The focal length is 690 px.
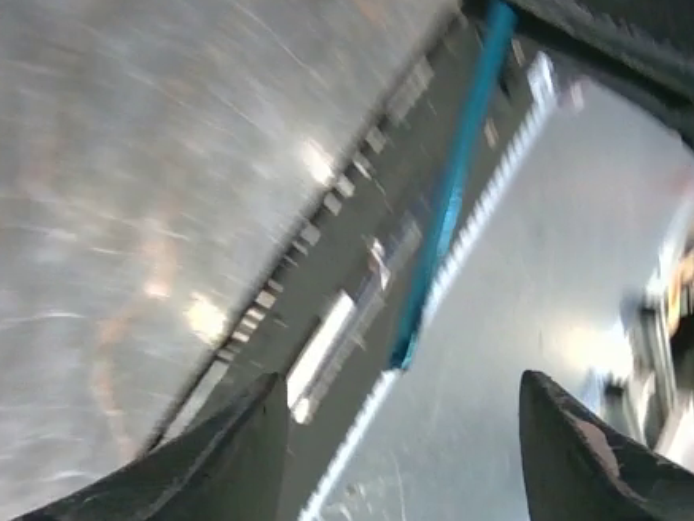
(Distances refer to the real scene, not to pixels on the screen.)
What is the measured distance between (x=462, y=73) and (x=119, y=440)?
286mm

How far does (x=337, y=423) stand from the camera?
394mm

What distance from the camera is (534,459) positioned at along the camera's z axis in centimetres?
12.4

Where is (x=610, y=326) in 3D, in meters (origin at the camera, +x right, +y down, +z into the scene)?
(0.292, 0.073, 0.734)

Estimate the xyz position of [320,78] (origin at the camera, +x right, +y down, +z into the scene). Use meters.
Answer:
(-0.012, -0.087, 0.338)

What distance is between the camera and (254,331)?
13.26 inches

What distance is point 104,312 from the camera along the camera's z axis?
0.903 feet

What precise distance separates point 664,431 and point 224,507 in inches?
38.66

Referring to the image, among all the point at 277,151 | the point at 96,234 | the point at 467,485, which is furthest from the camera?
the point at 467,485

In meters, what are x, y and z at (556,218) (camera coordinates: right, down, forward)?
(0.178, -0.035, 0.570)

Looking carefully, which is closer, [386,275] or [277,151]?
[277,151]

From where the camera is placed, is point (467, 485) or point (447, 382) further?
point (467, 485)

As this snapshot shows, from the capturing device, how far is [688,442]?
0.955 m

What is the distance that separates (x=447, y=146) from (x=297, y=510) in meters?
0.233

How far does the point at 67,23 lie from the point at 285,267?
14.5 cm

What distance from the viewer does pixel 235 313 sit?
32.6 centimetres

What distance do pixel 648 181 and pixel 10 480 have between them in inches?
26.92

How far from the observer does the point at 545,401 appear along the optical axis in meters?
0.115

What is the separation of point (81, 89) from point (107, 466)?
0.491 feet

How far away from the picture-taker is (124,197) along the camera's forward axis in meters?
0.272

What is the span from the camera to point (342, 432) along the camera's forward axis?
1.311ft

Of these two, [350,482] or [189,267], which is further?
[350,482]

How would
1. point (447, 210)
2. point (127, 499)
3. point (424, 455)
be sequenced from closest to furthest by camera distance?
point (127, 499)
point (447, 210)
point (424, 455)
